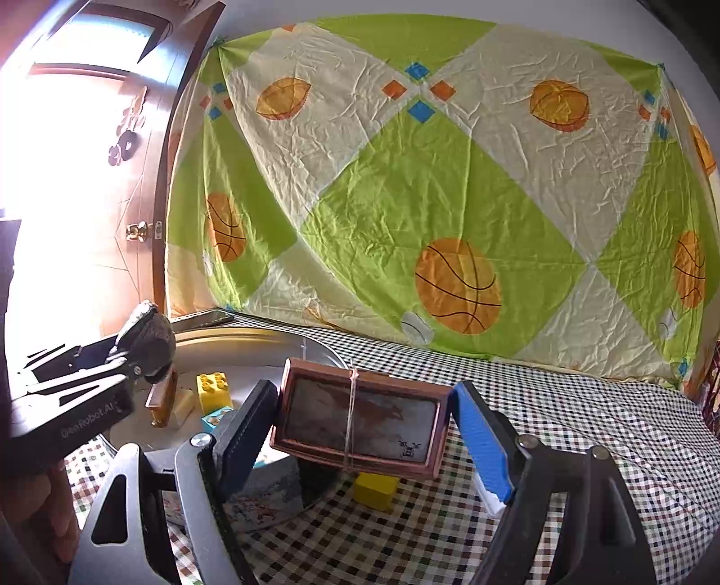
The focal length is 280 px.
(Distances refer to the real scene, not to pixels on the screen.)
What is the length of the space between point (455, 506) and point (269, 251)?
0.55m

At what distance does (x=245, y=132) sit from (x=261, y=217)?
22.0 centimetres

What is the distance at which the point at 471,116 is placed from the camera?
14.26 inches

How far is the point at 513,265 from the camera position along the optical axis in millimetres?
402

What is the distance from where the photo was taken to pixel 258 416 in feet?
0.30

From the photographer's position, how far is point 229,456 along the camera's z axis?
0.216 feet

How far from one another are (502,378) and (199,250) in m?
0.73

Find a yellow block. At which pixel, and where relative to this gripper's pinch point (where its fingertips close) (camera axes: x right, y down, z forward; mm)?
(376, 491), offset (8, 95, 40)

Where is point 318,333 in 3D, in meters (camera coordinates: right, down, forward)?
(-0.089, 0.047, 0.550)

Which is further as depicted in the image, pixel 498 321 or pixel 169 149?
pixel 169 149

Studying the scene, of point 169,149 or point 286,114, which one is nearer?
point 286,114

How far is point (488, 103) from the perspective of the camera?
346 mm

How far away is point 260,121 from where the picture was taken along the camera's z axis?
47.6cm

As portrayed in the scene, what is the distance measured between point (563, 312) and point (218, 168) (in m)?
0.78

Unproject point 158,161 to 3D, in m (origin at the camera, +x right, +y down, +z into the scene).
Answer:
(-0.601, -0.436, 0.555)

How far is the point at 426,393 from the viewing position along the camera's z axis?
0.11 metres

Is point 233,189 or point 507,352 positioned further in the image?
point 233,189

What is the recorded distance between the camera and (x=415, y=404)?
0.349 feet
